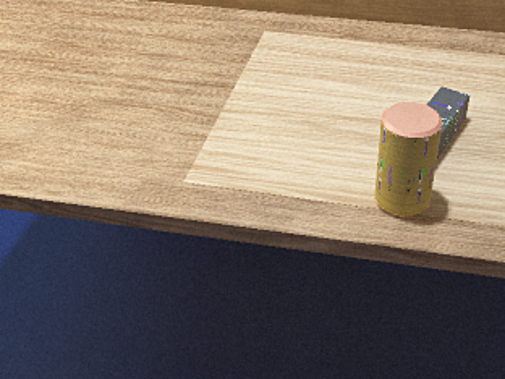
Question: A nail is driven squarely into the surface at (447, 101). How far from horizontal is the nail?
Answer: 90 degrees

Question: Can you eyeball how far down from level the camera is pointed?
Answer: 42 degrees

